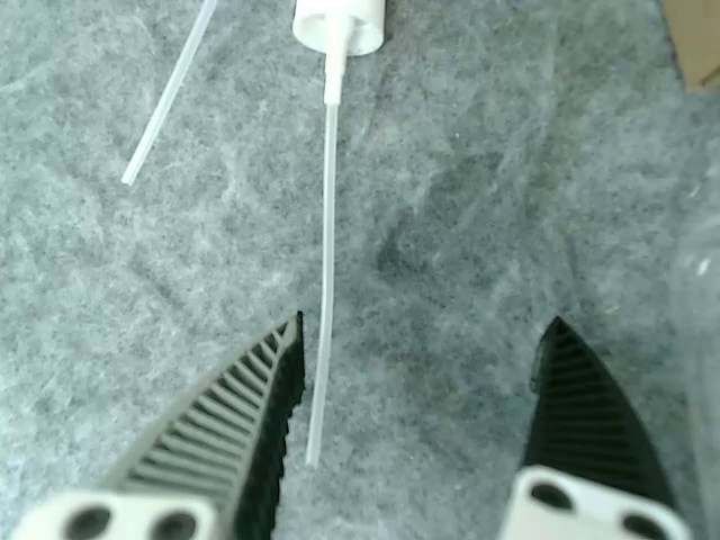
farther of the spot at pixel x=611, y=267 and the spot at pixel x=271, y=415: spot at pixel x=611, y=267
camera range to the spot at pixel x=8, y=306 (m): 0.147
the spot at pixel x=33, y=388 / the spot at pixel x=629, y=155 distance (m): 0.171
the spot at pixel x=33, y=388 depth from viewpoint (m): 0.146
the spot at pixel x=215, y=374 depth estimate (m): 0.104
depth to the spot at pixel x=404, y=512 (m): 0.130
